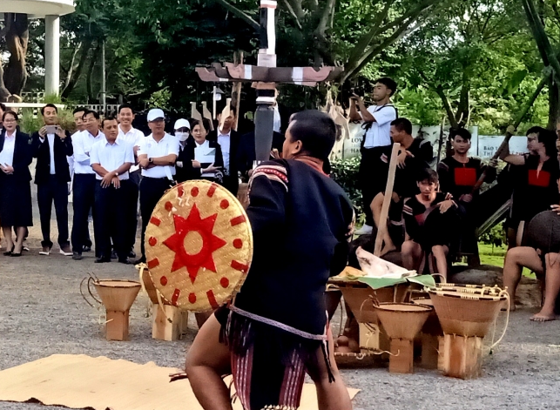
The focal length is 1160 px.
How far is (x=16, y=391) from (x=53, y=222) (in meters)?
11.1

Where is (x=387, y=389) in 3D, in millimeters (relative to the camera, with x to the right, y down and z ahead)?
(662, 1138, 7248)

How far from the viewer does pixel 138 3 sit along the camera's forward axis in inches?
826

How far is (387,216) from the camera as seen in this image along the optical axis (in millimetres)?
10239

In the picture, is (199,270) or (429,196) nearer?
(199,270)

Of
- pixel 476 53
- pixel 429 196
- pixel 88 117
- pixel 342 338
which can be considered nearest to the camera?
pixel 342 338

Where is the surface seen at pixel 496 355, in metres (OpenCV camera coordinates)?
(1.55, 1.08, 8.48)

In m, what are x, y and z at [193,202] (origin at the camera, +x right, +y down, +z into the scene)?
(-0.39, -0.01, 5.21)

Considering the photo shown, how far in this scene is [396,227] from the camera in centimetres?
1150

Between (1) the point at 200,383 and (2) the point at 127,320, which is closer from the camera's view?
(1) the point at 200,383

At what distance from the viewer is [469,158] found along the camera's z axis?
12348 millimetres

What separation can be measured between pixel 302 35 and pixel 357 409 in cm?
1627

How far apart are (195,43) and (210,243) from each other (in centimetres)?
1871

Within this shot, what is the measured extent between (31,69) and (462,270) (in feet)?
106

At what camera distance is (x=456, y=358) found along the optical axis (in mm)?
7652

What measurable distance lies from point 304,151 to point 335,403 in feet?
3.74

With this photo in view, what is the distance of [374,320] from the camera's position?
8003 millimetres

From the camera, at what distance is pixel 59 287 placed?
11167 mm

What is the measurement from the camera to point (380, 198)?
38.0 ft

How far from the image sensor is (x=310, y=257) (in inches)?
202

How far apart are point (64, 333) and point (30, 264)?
4087 mm

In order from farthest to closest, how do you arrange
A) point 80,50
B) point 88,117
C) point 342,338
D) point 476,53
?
point 80,50
point 476,53
point 88,117
point 342,338

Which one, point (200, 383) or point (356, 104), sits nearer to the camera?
point (200, 383)
